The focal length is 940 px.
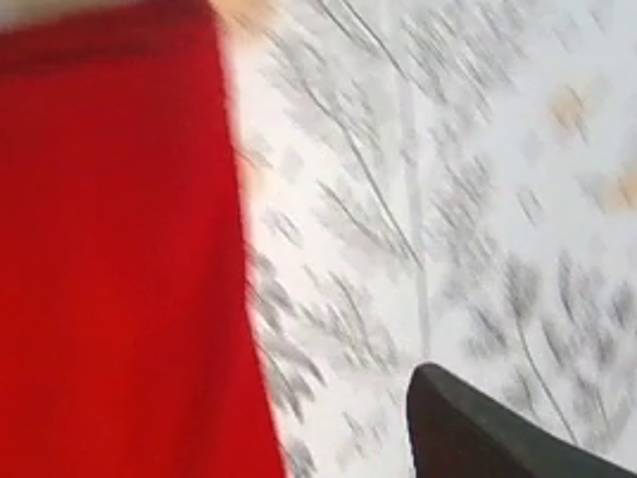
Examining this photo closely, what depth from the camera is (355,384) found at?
0.28 m

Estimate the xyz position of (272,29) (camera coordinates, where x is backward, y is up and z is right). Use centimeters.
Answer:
(-22.2, 4.9, -1.1)

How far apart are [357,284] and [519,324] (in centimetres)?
6.4

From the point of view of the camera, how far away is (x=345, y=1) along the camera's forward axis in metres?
0.23

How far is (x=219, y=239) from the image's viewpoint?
0.769 feet

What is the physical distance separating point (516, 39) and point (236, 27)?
0.08 m

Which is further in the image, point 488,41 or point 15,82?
point 488,41

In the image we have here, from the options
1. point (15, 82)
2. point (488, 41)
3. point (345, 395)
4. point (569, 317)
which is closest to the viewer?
point (15, 82)

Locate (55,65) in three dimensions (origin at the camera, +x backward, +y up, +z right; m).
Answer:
(-0.196, 0.037, -0.056)

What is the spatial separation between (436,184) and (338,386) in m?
0.07

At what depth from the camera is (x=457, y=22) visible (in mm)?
243

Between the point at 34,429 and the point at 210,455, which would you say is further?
the point at 210,455

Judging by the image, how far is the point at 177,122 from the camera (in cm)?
21.4

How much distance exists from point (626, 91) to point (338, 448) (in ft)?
0.44

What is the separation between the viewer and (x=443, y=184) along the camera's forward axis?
0.26m

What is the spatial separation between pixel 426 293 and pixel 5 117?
135 millimetres

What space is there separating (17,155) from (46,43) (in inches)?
1.02

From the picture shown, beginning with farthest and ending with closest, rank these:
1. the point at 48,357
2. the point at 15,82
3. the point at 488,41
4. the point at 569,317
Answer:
the point at 569,317 > the point at 488,41 > the point at 48,357 > the point at 15,82

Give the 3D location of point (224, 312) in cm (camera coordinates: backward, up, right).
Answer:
(-24.6, -2.0, -2.5)

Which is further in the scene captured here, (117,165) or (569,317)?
(569,317)

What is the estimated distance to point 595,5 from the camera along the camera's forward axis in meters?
0.26

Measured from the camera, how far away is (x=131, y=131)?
20.9 cm

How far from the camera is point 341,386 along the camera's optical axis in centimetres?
28.1
